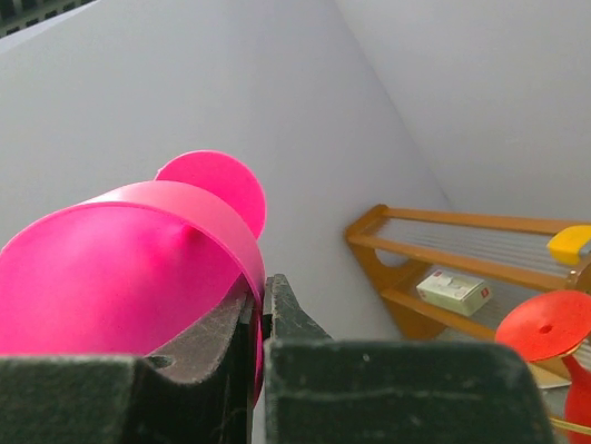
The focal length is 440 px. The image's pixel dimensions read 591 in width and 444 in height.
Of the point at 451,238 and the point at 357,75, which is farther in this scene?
the point at 357,75

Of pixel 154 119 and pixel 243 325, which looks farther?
pixel 154 119

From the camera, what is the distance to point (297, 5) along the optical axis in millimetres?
834

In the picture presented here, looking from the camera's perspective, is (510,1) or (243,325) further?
(510,1)

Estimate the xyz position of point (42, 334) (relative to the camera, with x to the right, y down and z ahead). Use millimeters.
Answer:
(-85, 38, 144)

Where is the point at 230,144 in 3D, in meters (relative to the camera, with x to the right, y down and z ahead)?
(-0.117, -0.140, 0.787)

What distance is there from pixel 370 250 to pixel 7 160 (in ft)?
2.103

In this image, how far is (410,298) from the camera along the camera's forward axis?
0.797m

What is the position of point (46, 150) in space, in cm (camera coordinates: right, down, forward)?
(-39.6, -11.3, 68.0)

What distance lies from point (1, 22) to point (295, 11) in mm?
3012

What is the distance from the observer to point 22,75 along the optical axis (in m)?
0.670

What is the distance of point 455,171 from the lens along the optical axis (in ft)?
2.935

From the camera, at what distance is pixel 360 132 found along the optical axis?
88.3 cm

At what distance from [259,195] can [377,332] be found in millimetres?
694

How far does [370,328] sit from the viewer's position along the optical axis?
890 mm

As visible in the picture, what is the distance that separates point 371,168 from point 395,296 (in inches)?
10.18

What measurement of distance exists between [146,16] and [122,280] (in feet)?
2.298

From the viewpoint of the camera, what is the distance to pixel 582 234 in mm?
433

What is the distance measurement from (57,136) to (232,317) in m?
0.709

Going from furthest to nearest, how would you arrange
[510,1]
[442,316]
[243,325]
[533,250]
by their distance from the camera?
[442,316] > [510,1] > [533,250] > [243,325]

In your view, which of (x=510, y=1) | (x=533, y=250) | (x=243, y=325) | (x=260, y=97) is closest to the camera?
(x=243, y=325)

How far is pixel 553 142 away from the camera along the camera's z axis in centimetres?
69.4

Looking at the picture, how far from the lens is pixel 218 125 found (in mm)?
779
